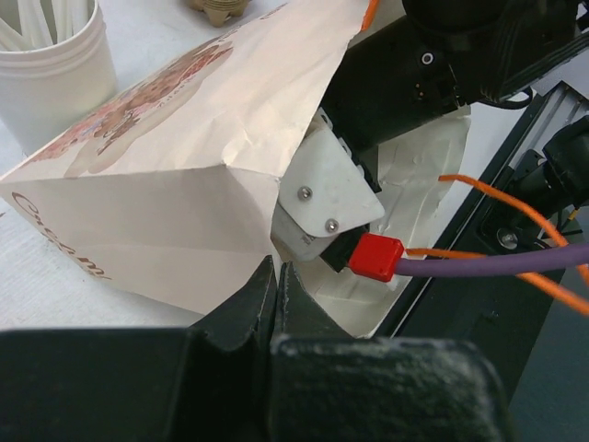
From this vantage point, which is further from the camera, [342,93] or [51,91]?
[51,91]

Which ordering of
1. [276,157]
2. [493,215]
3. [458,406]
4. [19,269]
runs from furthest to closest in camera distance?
1. [493,215]
2. [19,269]
3. [276,157]
4. [458,406]

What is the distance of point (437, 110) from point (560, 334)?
1.256 feet

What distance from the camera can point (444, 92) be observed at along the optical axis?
0.577 feet

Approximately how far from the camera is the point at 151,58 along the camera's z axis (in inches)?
17.57

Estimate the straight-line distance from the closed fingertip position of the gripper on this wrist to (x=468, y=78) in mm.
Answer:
125

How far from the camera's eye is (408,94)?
180mm

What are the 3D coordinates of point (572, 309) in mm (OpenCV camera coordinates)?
(341, 103, 435)

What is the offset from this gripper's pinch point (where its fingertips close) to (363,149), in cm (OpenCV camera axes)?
(4.5, -6.0, 5.5)

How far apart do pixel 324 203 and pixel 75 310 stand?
274 millimetres

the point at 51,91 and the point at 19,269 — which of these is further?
the point at 19,269

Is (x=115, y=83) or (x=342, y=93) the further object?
(x=115, y=83)

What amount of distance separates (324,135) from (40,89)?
0.249 metres

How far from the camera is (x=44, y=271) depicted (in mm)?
320

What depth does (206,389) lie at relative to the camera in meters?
0.043

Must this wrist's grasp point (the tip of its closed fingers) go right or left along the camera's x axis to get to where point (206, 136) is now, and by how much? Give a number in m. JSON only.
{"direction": "left", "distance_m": 0.028}

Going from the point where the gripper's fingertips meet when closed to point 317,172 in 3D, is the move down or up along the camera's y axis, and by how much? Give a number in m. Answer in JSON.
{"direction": "up", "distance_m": 0.039}

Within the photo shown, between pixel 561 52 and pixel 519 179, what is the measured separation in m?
0.377

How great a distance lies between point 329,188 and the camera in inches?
5.89

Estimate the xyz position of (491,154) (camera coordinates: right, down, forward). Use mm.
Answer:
(289, -103, 519)

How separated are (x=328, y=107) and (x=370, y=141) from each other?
0.032 metres

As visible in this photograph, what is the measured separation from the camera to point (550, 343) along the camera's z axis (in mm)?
409

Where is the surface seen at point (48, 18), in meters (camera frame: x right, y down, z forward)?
(-0.193, -0.163, 0.282)

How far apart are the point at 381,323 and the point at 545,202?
0.880 feet

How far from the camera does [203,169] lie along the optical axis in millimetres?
128

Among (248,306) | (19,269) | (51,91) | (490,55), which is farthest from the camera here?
(19,269)

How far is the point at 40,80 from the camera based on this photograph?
266mm
